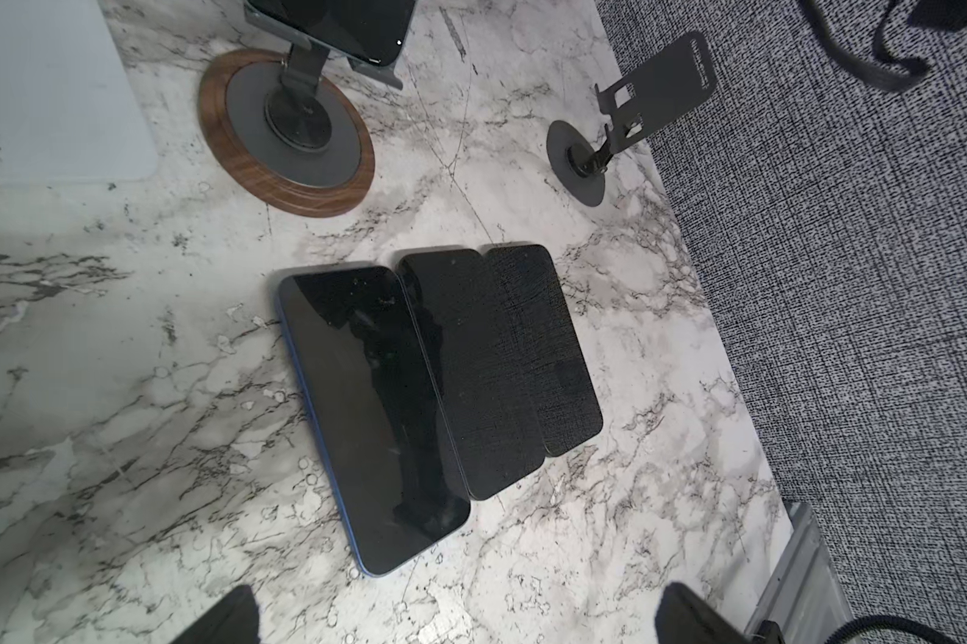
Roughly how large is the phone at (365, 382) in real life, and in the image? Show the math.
True size ≈ 14.5 cm
Endpoints: (329, 271), (420, 551)
Apparent size = √((420 − 329)² + (551 − 271)²) = 294 px
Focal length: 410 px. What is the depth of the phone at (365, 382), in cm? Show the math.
Distance = focal length × true size / apparent size = 410 × 14.5 / 294 = 20.2 cm
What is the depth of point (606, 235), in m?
0.40
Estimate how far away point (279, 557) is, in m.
0.18
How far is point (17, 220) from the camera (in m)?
0.16
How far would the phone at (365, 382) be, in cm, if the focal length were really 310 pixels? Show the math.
Distance = focal length × true size / apparent size = 310 × 14.5 / 294 = 15.3 cm
